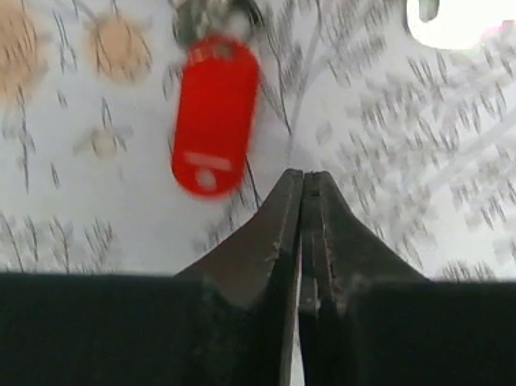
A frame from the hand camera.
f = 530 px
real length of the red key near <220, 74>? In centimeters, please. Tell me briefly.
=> About 4.8 cm, I think.
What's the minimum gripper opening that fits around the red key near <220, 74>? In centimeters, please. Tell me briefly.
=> Best guess: 2.2 cm.
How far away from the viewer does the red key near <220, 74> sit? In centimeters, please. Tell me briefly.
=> Estimated at 15.0 cm.
